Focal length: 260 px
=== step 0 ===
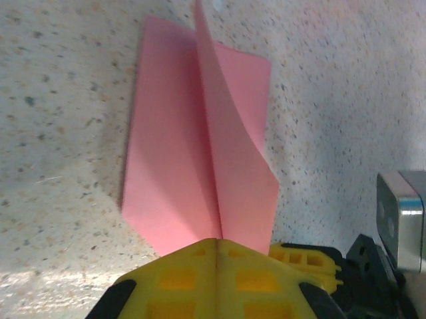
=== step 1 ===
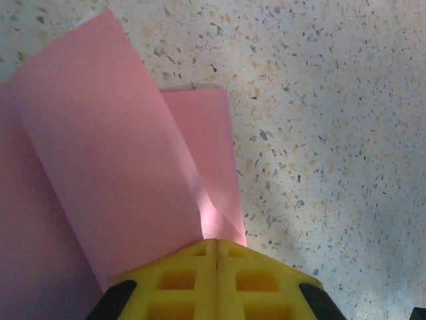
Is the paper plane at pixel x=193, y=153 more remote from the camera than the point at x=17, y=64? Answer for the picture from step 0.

Yes

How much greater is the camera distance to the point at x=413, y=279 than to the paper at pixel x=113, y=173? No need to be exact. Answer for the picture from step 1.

How much farther the point at x=413, y=279 is than the paper at pixel x=113, y=173 from the camera: 5 inches.

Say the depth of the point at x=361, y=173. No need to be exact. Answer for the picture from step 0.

The depth of the point at x=361, y=173 is 10 inches.

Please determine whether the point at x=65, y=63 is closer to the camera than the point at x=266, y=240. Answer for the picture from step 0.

Yes

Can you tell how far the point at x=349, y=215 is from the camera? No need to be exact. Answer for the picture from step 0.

The z-distance from the camera to the point at x=349, y=215 is 10 inches.

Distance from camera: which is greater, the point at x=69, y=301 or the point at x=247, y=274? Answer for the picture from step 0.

Between the point at x=69, y=301 and the point at x=247, y=274, the one lying at greater depth is the point at x=69, y=301.

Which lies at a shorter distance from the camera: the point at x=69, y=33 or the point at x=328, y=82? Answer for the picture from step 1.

Looking at the point at x=69, y=33 and the point at x=328, y=82, the camera sits closer to the point at x=69, y=33.

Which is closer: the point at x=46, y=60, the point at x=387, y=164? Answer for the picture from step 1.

Of the point at x=387, y=164 and the point at x=46, y=60, the one nearer the lens is the point at x=46, y=60.

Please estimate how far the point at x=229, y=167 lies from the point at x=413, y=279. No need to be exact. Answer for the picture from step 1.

The point at x=413, y=279 lies at a distance from the point at x=229, y=167 of about 7 inches.

